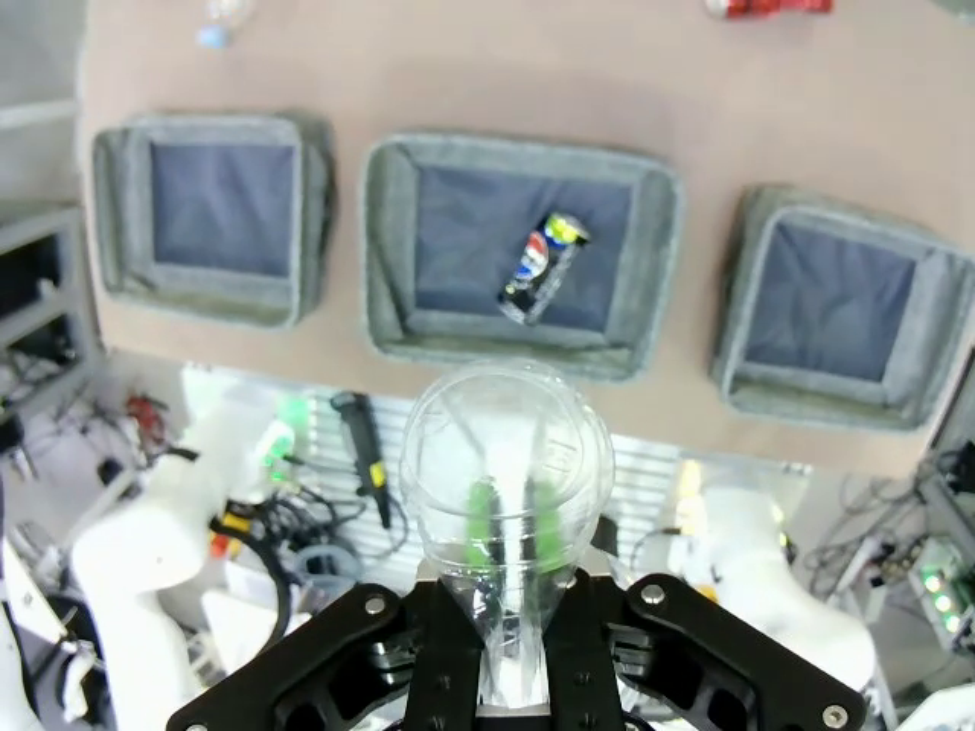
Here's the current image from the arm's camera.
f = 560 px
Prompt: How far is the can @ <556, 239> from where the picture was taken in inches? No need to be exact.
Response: 20 inches.

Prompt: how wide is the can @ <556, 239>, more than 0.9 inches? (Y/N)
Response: Y.

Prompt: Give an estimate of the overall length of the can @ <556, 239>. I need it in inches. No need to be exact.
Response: 5 inches.

